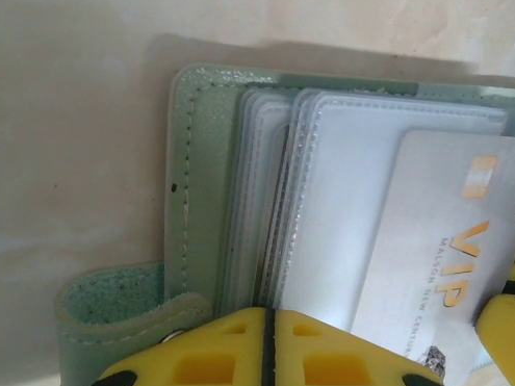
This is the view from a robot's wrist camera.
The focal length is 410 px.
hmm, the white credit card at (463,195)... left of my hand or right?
It's right for the white credit card at (463,195).
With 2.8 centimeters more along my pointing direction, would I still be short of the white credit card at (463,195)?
No.
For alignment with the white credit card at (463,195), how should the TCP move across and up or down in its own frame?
Move the gripper 4.6 centimeters right and 2.6 centimeters up.
